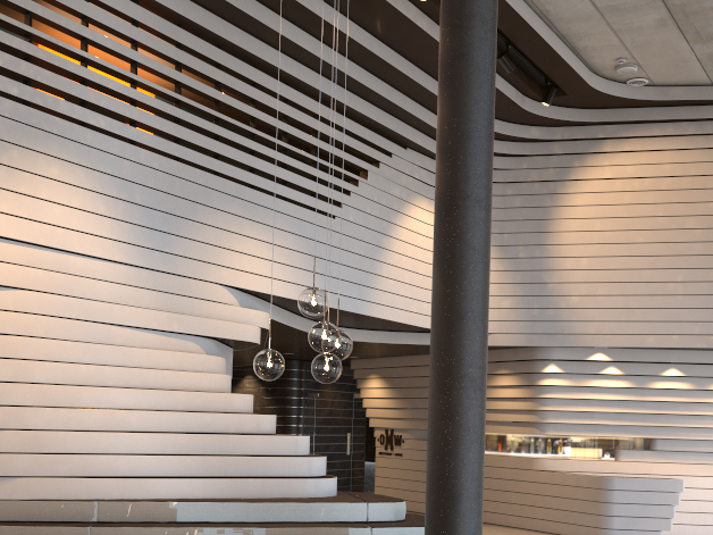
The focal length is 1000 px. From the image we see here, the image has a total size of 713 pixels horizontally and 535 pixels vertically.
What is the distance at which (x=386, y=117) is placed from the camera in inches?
502

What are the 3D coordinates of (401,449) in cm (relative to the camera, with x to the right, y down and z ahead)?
(80, 321, 1749)

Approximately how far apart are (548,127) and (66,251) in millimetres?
8125

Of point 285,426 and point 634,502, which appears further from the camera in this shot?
point 285,426

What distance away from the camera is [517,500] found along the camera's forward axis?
49.1 feet

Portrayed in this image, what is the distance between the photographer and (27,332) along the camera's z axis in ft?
25.4

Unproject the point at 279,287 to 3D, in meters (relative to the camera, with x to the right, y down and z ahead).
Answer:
(-0.82, 0.23, 10.78)

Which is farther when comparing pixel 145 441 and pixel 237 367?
pixel 237 367

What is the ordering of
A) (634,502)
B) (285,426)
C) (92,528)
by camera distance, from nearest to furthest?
(92,528) < (634,502) < (285,426)

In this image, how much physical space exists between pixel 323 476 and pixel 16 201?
3.50m

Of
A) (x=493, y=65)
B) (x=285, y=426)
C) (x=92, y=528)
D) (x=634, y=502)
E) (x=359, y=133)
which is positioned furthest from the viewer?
(x=285, y=426)

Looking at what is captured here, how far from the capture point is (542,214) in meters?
14.4

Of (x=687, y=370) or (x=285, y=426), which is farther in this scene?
(x=285, y=426)

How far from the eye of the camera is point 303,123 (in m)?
11.4

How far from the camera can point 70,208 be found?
324 inches

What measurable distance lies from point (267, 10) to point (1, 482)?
17.2 ft

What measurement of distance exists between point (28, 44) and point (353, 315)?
563cm

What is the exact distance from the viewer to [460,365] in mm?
6334

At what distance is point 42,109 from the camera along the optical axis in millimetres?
8160

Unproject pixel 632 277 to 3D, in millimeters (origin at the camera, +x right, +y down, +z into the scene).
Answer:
(3809, 150, 13884)

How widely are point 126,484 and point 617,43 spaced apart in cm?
798

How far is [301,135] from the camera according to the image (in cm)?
1139

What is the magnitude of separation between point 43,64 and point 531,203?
26.3 ft
